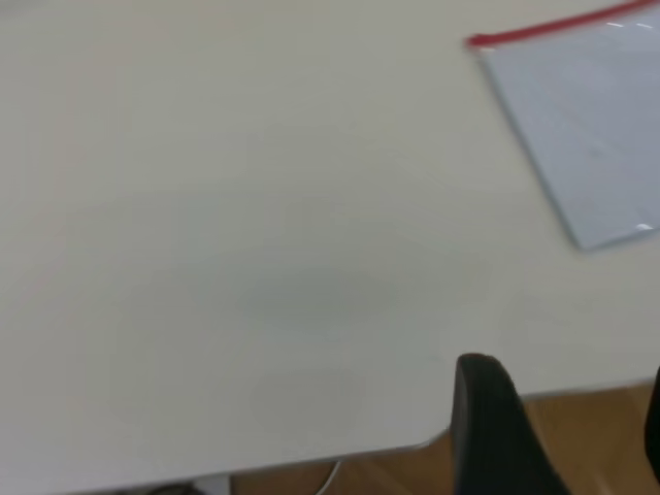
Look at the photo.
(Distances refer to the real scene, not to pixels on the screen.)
Between the spot at column 538, row 66 and the spot at column 88, row 295, the distance is 44.7 centimeters.
In this photo, of the spot at column 601, row 444 and the spot at column 583, row 310, the one closer to the camera is the spot at column 583, row 310.
Along the camera's viewing axis, the spot at column 538, row 66 is 59.5 centimeters out.
Taking depth into account, the spot at column 336, row 88 and the spot at column 270, row 270 are 19.3 centimeters apart.
Looking through the camera, the spot at column 336, row 88 is about 58.9 centimeters away.
The depth of the spot at column 522, row 70 exceeds that of the spot at column 88, row 295 by 9.6 centimeters.
The spot at column 270, row 270 has a depth from the camera of 51.2 centimeters.
